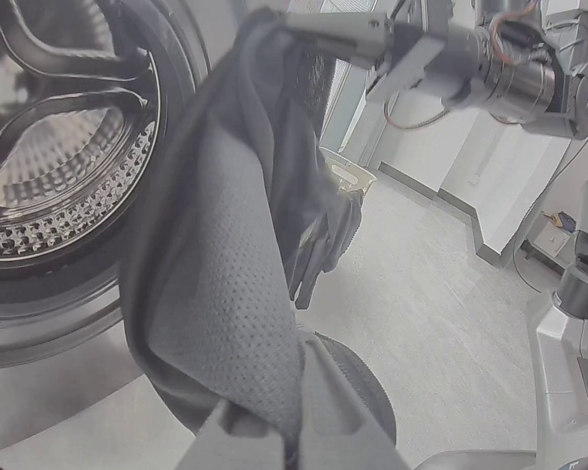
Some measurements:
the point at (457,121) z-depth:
1825 millimeters
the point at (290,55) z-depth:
150 millimeters
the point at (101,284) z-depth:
264 millimeters
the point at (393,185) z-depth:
2122 millimeters
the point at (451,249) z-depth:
1512 millimeters
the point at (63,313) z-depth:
235 millimeters
